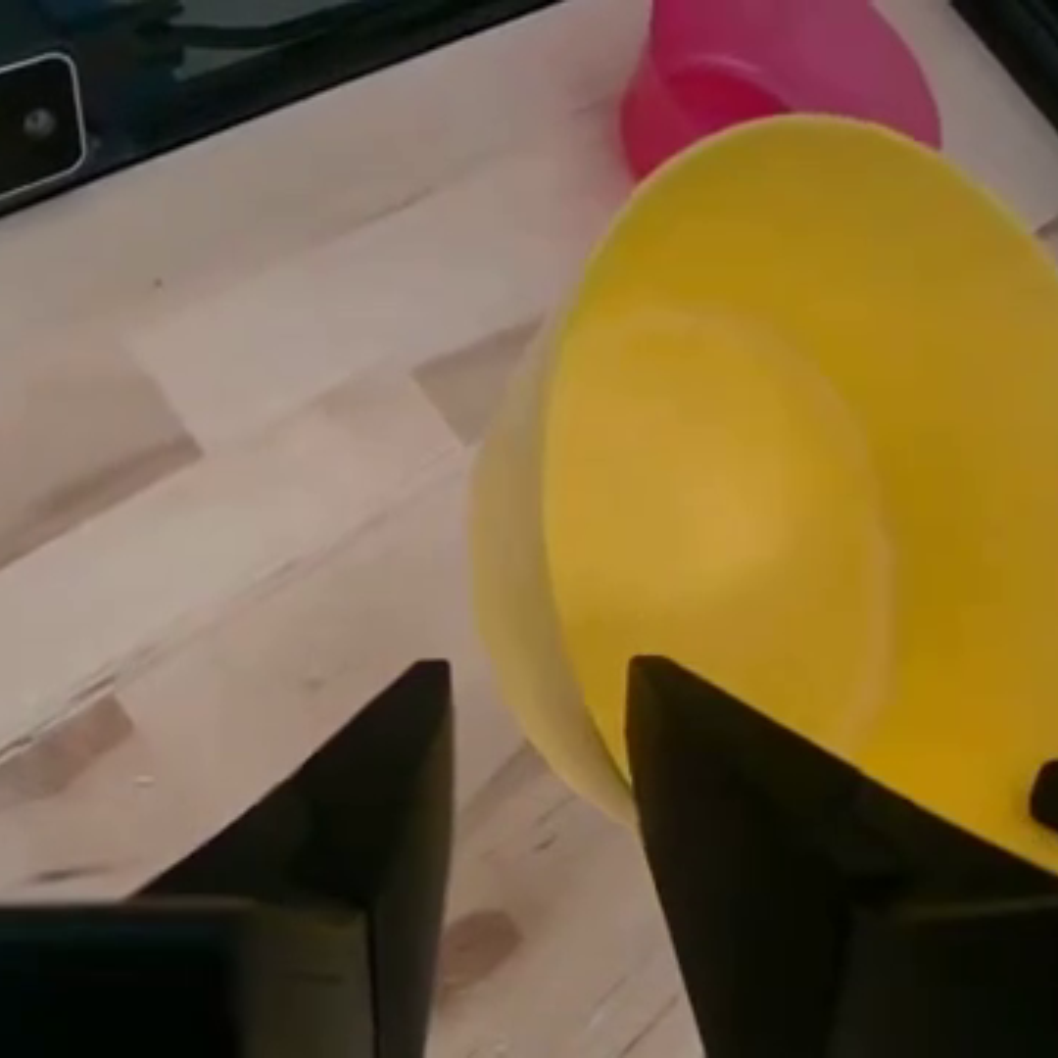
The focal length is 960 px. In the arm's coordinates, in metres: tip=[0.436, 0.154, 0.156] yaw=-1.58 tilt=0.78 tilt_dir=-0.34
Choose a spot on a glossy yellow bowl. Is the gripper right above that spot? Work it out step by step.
Glossy yellow bowl: pixel (812, 498)
Spot straight below the gripper: (313, 814)
Gap right in the image ≈ 0.076 m
Gap up in the image ≈ 0.053 m
Image right, in the arm's axes = (cos(yaw), sin(yaw)) = (cos(-1.58), sin(-1.58)) = (-0.009, -1.000)
Image up, in the arm's axes = (-sin(yaw), cos(yaw)) = (1.000, -0.009)
Move = gap right × image right + gap up × image up = 0.076 × (-0.009, -1.000) + 0.053 × (1.000, -0.009) = (0.052, -0.076) m
New position = tip + move = (0.436, 0.154) + (0.052, -0.076) = (0.488, 0.078) m
Length of the move = √(0.052² + (-0.076)²) = 0.092 m
Lined up (within 0.02 m)? 0.092 ≥ 0.02, so no
